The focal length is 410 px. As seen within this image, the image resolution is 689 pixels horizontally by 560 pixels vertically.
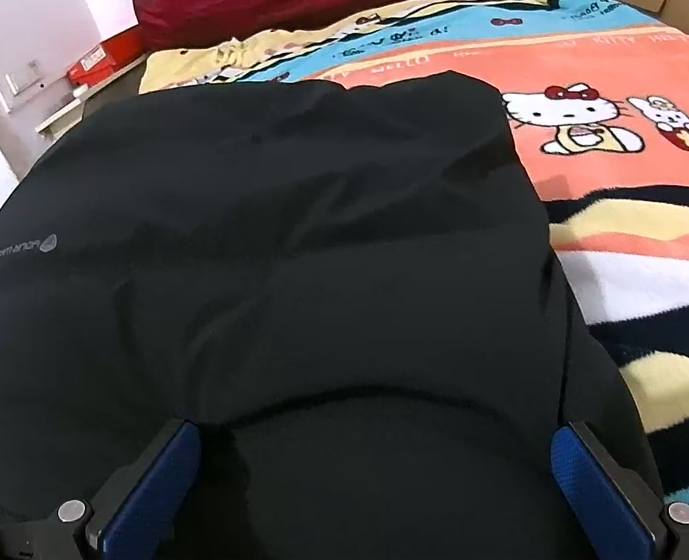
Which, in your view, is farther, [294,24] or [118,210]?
[294,24]

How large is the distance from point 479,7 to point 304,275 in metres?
1.047

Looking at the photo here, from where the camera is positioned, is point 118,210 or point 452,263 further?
point 118,210

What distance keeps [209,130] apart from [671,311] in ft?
0.871

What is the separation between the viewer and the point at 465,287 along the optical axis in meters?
0.132

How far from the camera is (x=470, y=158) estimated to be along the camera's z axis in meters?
0.168

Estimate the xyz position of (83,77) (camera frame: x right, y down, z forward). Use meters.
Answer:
(-0.951, -0.738, 1.138)

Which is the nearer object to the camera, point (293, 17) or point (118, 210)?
point (118, 210)

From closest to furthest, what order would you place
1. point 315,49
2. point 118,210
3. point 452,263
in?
point 452,263 < point 118,210 < point 315,49

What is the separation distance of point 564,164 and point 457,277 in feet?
0.852

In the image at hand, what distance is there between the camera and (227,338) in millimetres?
132

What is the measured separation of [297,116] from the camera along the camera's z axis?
0.197 metres

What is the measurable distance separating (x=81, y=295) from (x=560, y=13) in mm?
1068

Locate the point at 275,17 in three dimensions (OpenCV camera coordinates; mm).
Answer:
(-241, -866, 1151)

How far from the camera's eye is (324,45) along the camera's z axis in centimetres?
93.1

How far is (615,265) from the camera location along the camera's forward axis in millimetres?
202

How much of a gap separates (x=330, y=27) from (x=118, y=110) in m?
1.151

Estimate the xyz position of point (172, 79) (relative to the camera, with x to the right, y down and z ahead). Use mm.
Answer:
(-571, -660, 1157)

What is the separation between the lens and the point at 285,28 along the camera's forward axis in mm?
1171

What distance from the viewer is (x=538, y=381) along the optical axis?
0.374 feet

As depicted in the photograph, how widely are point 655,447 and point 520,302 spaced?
0.104 metres

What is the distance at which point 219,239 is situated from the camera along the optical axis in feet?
0.506

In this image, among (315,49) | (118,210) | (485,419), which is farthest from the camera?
(315,49)
